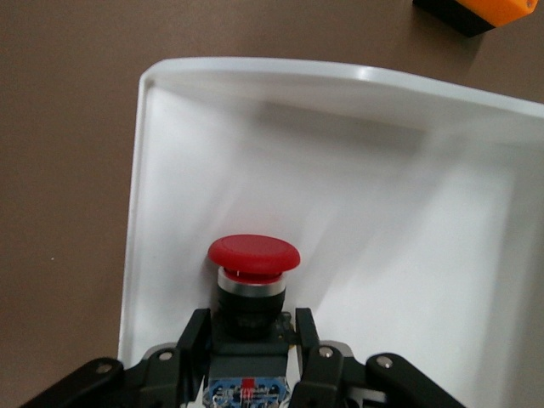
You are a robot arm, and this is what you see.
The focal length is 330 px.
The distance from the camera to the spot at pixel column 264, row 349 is 131 mm.
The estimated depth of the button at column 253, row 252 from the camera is 132 mm.
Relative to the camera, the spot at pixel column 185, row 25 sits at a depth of 267 mm.
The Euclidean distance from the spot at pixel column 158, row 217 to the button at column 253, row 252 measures 45 mm.
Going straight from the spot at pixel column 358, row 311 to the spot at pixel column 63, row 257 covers 242 mm.
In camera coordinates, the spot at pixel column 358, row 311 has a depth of 169 mm.
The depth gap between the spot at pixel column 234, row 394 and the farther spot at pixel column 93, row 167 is 137 mm.
